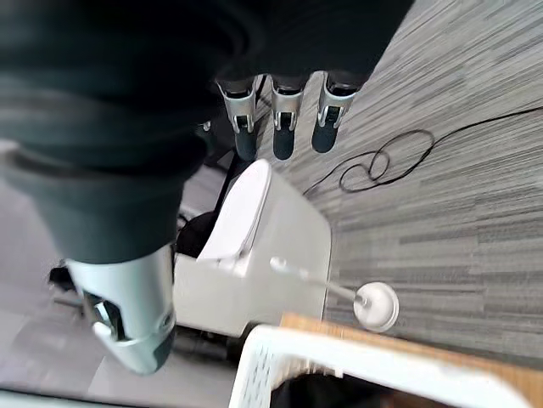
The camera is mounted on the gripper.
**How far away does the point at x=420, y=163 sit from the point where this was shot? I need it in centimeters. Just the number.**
83.7

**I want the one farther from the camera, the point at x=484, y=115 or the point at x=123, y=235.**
point at x=484, y=115

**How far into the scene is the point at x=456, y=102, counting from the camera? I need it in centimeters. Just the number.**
82.0

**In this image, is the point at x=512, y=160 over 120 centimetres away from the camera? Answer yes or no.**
No.

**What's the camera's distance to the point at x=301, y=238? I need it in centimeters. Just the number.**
95.1

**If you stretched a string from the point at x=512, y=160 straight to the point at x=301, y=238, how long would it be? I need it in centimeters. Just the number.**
59.3

